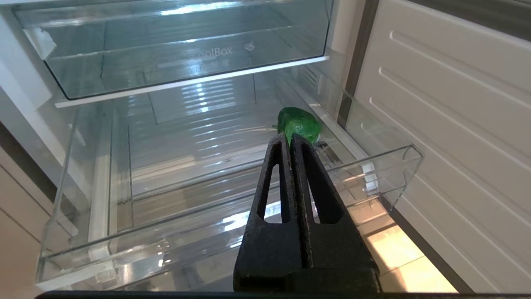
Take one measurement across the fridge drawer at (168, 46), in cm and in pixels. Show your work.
True span ≈ 43.5 cm
Endpoints: (37, 50), (325, 42)
Span in the image = √((325 - 37)² + (50 - 42)²) = 288 px
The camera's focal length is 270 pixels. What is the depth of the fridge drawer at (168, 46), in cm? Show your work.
Distance = focal length × true span / span in the image = 270 × 43.5 / 288 = 40.8 cm
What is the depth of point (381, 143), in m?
0.44
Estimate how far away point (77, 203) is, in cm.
33.1
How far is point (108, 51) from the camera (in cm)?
37.3
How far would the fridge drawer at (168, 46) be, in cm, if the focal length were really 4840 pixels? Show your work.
Distance = focal length × true span / span in the image = 4840 × 43.5 / 288 = 731.0 cm
